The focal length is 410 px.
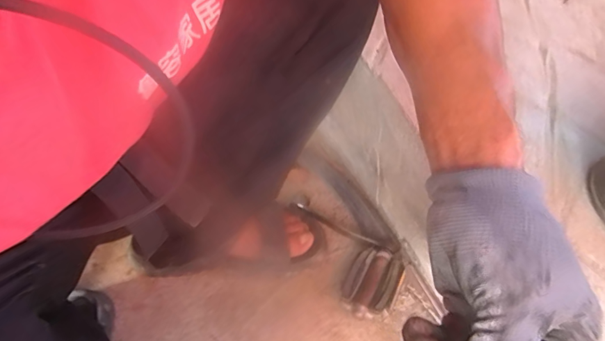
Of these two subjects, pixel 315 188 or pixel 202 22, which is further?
pixel 315 188

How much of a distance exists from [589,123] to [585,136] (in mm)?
24

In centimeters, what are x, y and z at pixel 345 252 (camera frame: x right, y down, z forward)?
(6.4, 12.3, 60.5)

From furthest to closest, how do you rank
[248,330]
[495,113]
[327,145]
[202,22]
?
1. [327,145]
2. [248,330]
3. [202,22]
4. [495,113]

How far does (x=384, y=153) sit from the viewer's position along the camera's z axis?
1.822 ft

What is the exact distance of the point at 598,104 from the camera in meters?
0.50

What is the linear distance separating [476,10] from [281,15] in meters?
0.15

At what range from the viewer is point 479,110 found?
0.25 m

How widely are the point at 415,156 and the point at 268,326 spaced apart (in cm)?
28.9

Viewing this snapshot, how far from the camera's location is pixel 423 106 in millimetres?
283

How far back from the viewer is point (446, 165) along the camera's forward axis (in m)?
0.26

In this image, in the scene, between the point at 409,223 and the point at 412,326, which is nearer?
the point at 412,326

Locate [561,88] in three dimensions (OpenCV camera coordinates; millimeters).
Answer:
(326, -103, 512)

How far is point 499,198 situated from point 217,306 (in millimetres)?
437

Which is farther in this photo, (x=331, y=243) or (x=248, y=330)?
(x=331, y=243)

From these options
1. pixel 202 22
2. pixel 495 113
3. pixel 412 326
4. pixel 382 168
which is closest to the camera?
pixel 412 326

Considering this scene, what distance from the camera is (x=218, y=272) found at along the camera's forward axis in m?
0.58

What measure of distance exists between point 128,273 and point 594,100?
0.68 metres

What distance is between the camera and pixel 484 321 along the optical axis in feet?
0.65

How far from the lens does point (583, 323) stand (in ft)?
0.66

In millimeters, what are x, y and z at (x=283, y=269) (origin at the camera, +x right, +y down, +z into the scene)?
(-27, 141, 579)

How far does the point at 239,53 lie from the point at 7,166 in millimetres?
205

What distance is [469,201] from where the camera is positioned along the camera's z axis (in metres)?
0.23
